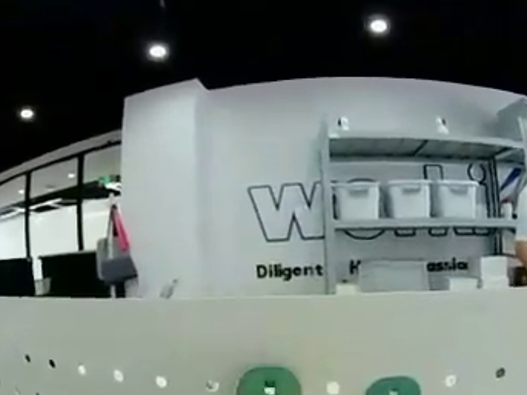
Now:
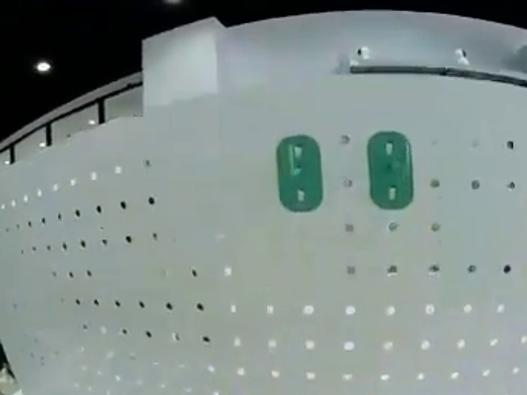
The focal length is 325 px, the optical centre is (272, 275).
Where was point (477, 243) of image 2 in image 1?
out of view
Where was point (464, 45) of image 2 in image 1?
[444, 112]
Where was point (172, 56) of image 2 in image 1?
[153, 117]
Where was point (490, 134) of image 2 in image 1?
[526, 364]
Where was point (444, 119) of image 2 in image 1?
[476, 357]
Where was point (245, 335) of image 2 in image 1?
out of view
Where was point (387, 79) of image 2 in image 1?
[411, 306]
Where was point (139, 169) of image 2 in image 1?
[74, 375]
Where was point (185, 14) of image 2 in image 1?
[168, 73]
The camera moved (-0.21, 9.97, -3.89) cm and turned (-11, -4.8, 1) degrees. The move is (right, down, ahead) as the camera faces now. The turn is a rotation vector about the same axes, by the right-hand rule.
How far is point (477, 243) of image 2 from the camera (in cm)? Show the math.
Same point in image 1: out of view, so can't triangulate
Estimated depth ≈ 16.6 cm
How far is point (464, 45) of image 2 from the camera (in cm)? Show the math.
Same point in image 1: (444, 112)
Lens distortion: too large to triangulate
Estimated depth ≈ 185.4 cm
